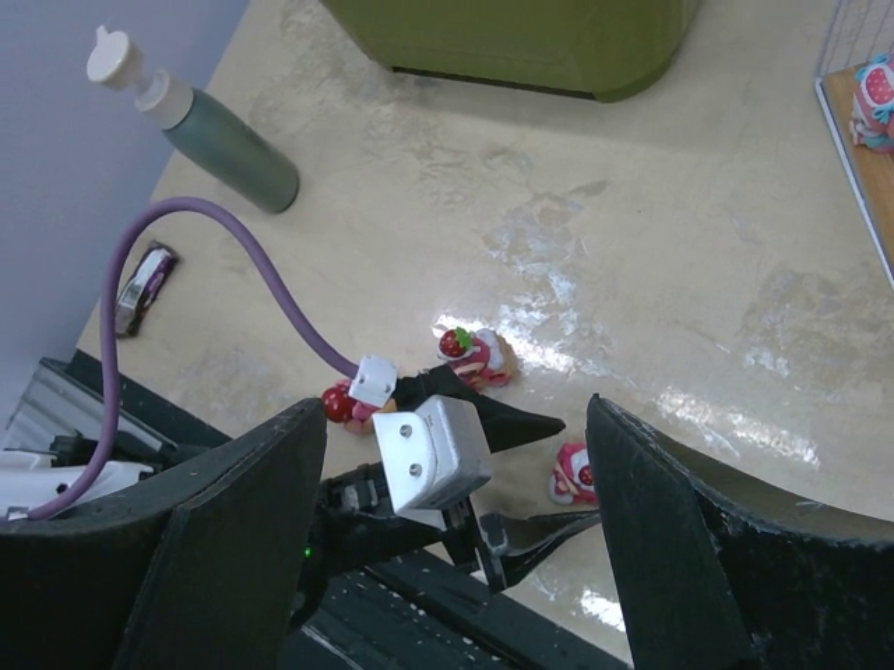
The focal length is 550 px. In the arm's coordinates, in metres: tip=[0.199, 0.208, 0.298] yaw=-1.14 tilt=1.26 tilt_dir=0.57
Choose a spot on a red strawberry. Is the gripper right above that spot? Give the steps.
Red strawberry: at (340, 405)
Spot straight below the gripper: (615, 494)
Error right in the picture ≈ -0.203 m
Error up in the picture ≈ 0.073 m
Picture right, in the arm's axes = (cos(yaw), sin(yaw)) = (cos(-1.14), sin(-1.14)) = (0.418, -0.909)
Picture up, in the arm's axes = (-sin(yaw), cos(yaw)) = (0.909, 0.418)
Move = error right × picture right + error up × picture up = -0.203 × (0.418, -0.909) + 0.073 × (0.909, 0.418) = (-0.018, 0.215) m
Goal = tip + move = (0.199, 0.208) + (-0.018, 0.215) = (0.181, 0.423) m
Length of the move = √((-0.018)² + 0.215²) = 0.216 m
Lined up (within 0.02 m)? 0.216 ≥ 0.02, so no
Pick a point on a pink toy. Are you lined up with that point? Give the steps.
Pink toy: at (873, 97)
Spot straight below the gripper: (615, 494)
Error right in the picture ≈ 0.192 m
Error up in the picture ≈ 0.228 m
Picture right, in the arm's axes = (cos(yaw), sin(yaw)) = (cos(-1.14), sin(-1.14)) = (0.418, -0.909)
Picture up, in the arm's axes = (-sin(yaw), cos(yaw)) = (0.909, 0.418)
Move = error right × picture right + error up × picture up = 0.192 × (0.418, -0.909) + 0.228 × (0.909, 0.418) = (0.288, -0.079) m
Goal = tip + move = (0.199, 0.208) + (0.288, -0.079) = (0.487, 0.129) m
Length of the move = √(0.288² + (-0.079)²) = 0.299 m
Lined up (within 0.02 m)? 0.299 ≥ 0.02, so no
